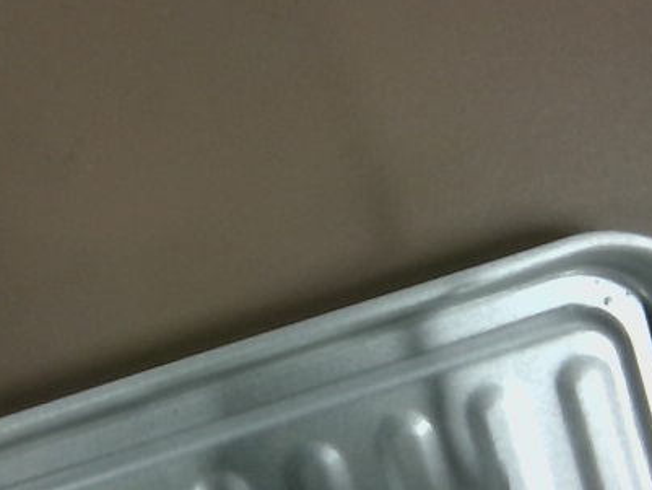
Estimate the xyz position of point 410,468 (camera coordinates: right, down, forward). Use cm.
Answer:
(1.8, 4.7, 15.8)

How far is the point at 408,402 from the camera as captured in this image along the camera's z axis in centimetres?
15.7

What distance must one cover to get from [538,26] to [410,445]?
92 mm

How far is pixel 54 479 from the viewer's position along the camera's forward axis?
152 mm

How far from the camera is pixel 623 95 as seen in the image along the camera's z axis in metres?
0.162

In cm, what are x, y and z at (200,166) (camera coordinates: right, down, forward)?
(-2.6, -1.6, 15.6)

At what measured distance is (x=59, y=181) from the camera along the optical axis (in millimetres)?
154

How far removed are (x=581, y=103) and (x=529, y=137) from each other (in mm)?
13

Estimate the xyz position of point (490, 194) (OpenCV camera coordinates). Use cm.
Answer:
(3.5, -1.1, 16.1)

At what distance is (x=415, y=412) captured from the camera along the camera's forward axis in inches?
6.19

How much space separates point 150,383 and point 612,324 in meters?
0.097

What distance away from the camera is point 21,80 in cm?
15.3

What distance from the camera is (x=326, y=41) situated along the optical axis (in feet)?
0.516

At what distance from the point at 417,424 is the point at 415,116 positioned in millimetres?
64

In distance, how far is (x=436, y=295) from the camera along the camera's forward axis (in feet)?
0.488

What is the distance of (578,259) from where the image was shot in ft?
0.507

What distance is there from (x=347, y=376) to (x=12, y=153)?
81 millimetres

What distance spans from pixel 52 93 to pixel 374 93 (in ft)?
0.213
